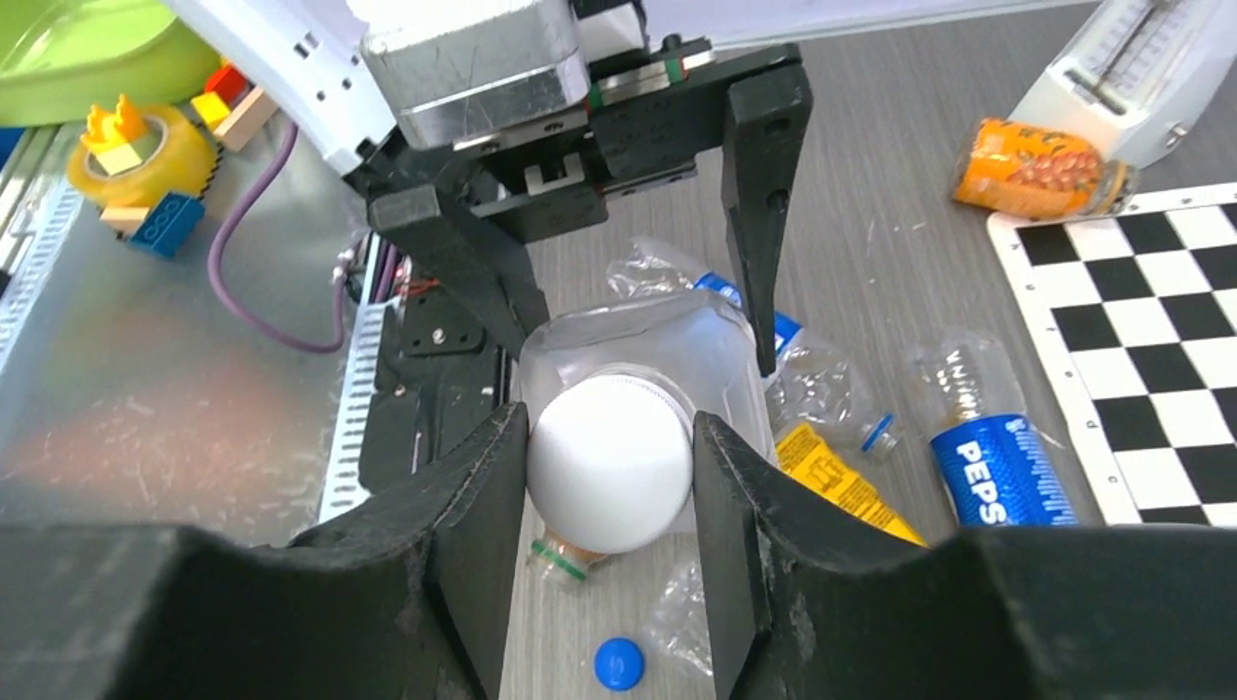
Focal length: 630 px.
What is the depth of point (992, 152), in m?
0.460
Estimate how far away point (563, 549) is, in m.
0.385
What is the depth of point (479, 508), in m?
0.098
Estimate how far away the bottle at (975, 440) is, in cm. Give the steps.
Real span ≈ 5.5 cm
Edges: (937, 457), (1027, 419)
Span in the image = sqrt((1027 - 937)^2 + (457 - 419)^2) = 98 px
Distance from the camera = focal length * real span / span in the image = 630 * 5.5 / 98 = 35.4 cm
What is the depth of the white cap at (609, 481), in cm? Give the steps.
Real span ≈ 4.0 cm
Edges: (609, 375), (609, 553)
Span in the image = 553 - 375 = 178 px
Distance from the camera = focal length * real span / span in the image = 630 * 4.0 / 178 = 14.2 cm
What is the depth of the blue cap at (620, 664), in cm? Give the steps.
Real span ≈ 3.0 cm
Edges: (594, 664), (644, 664)
Span in the image = 644 - 594 = 50 px
Distance from the camera = focal length * real span / span in the image = 630 * 3.0 / 50 = 37.8 cm
